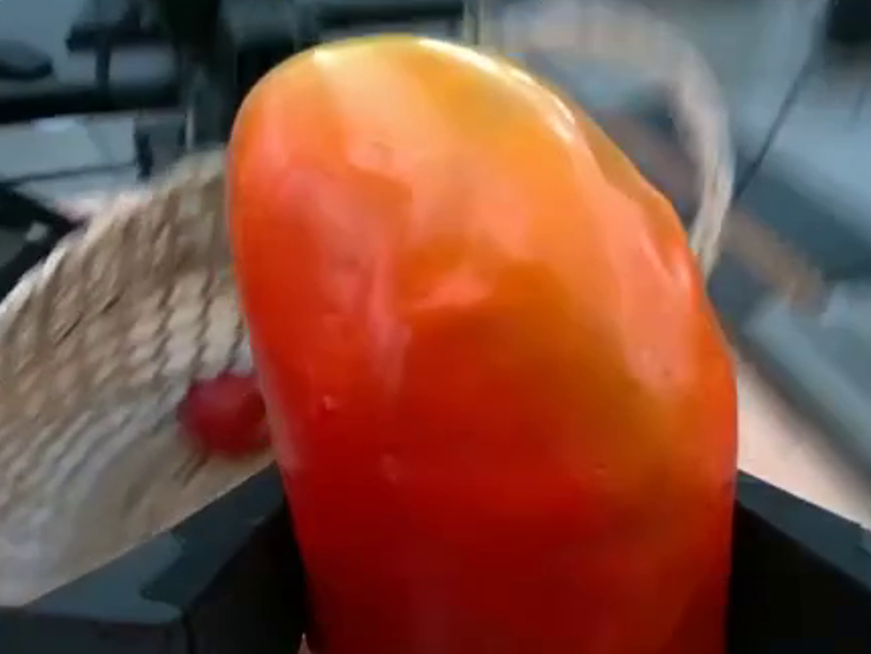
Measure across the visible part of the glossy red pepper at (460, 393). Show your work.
Real span ≈ 5.5 cm
Edge pixels: (273, 431), (723, 341)
Span in pixels = sqrt((723 - 273)^2 + (431 - 341)^2) = 459 px
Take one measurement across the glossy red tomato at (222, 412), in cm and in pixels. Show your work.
Real span ≈ 5.5 cm
Edge pixels: (217, 377), (228, 455)
Span in pixels = sqrt((228 - 217)^2 + (455 - 377)^2) = 79 px
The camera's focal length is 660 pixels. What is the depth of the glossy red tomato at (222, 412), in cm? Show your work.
Distance from the camera = focal length * real span / span in pixels = 660 * 5.5 / 79 = 45.9 cm
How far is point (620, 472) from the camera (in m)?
0.069
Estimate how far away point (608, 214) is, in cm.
7.1
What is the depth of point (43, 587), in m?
0.386
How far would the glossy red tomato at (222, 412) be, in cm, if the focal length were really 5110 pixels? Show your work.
Distance from the camera = focal length * real span / span in pixels = 5110 * 5.5 / 79 = 355.8 cm
